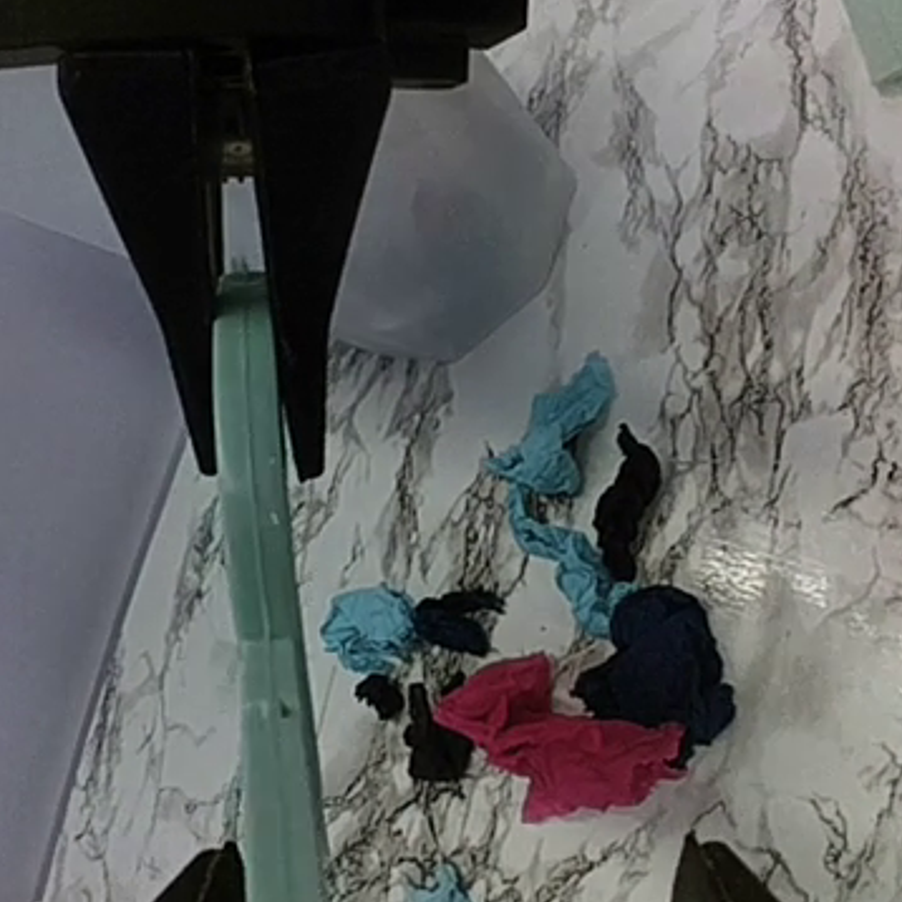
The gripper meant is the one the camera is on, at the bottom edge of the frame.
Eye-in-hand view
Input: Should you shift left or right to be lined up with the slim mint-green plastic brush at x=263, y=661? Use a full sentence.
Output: Relative to my fingers, the slim mint-green plastic brush at x=263, y=661 is on my left.
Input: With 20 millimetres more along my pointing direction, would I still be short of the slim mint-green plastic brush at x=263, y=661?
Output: Yes.
